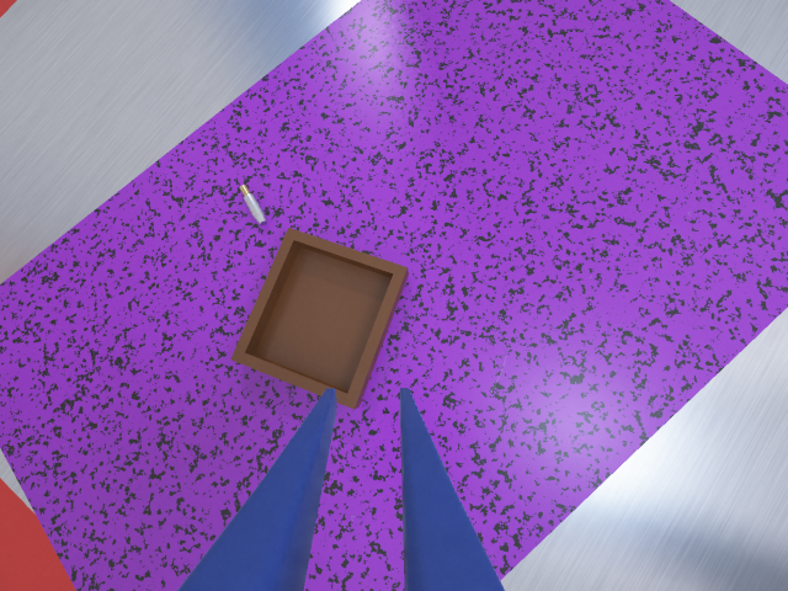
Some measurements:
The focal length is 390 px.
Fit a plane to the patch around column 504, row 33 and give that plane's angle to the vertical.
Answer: 90°
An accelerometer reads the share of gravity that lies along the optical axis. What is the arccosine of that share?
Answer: 13°
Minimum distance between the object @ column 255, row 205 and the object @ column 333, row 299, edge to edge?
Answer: 2.5 centimeters
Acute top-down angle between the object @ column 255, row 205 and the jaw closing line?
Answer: 59°
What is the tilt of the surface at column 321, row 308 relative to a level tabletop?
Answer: 0°
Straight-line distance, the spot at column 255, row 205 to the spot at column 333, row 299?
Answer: 9.4 centimeters
